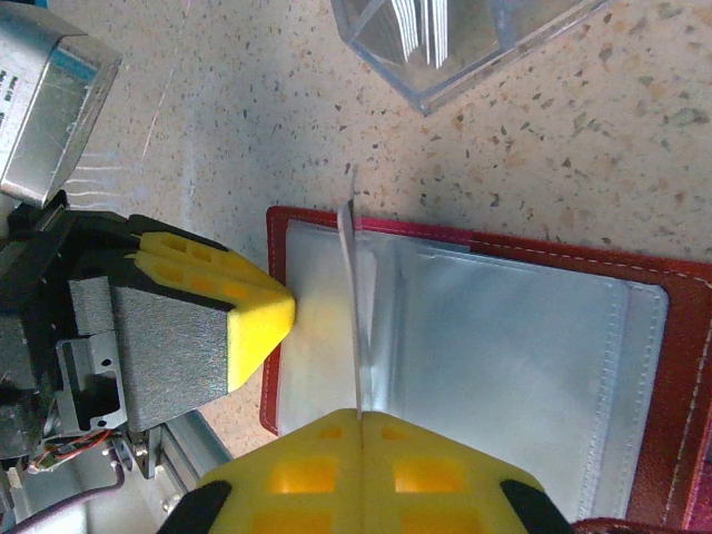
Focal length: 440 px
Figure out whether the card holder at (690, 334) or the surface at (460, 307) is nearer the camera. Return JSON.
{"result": "card holder at (690, 334)"}
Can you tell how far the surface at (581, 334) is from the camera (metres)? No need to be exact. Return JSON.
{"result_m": 0.10}
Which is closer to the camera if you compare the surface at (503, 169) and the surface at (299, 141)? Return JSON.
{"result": "surface at (503, 169)"}
